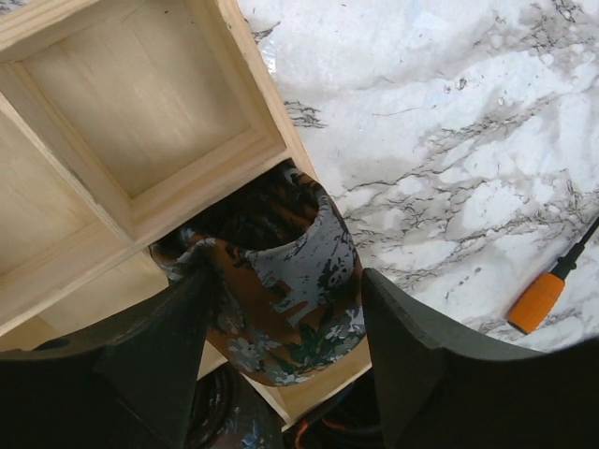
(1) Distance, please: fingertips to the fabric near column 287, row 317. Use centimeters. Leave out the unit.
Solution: 2.2
